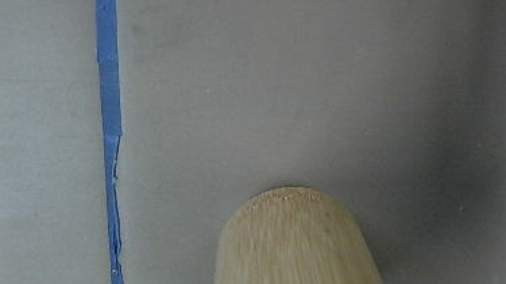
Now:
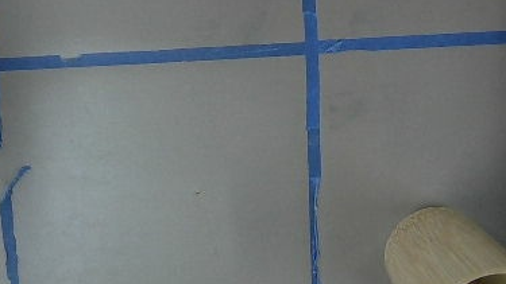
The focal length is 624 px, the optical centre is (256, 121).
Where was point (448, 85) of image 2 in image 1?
[318, 3]
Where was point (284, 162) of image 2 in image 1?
[64, 109]
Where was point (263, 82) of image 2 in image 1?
out of view
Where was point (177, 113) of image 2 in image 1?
out of view
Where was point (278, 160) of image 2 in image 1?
[55, 107]
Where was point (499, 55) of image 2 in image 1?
out of view
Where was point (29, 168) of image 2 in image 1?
out of view
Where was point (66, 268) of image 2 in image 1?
out of view
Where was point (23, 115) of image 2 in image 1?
out of view
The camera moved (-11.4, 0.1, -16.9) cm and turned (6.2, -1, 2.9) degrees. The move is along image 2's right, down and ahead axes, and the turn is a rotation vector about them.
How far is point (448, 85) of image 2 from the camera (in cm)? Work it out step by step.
Match in image 1: (318, 3)
Lens distortion: small
Corrected for the turn = (318, 3) rotated by (-6.2, 1, -2.9) degrees = (324, 68)
Disparity in x = 324 - 448 = -124 px
Pixels from centre = 324 - 256 = 68 px
Depth = (focal length * move right - pixels from centre * move ahead) / disparity = (624 * (-11.4) - 68 * (-16.9)) / (-124) = (-7113.6 - (-1149.2)) / (-124) = -5964.4 / (-124) = 48.1 cm
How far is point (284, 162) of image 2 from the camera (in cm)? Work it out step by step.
Match in image 1: (64, 109)
Lens distortion: small
Corrected for the turn = (64, 109) rotated by (-6.2, 1, -2.9) degrees = (76, 186)
Disparity in x = 76 - 284 = -208 px
Pixels from centre = 76 - 256 = -180 px
Depth = (focal length * move right - pixels from centre * move ahead) / disparity = (624 * (-11.4) - (-180) * (-16.9)) / (-208) = (-7113.6 - 3042) / (-208) = -10155.6 / (-208) = 48.8 cm
